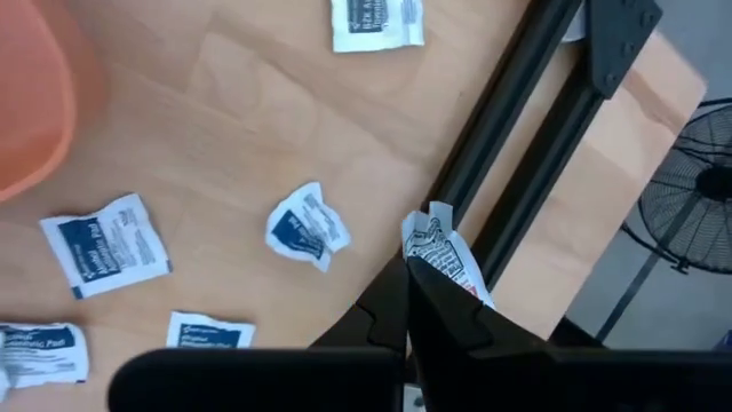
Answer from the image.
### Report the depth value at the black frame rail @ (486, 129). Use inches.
9.3 in

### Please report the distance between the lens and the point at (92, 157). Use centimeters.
18.4 cm

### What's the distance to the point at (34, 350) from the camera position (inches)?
7.9 in

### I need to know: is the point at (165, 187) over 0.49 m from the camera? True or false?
false

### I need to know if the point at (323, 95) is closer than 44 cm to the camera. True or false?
true

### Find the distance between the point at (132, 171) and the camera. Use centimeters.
19.1 cm

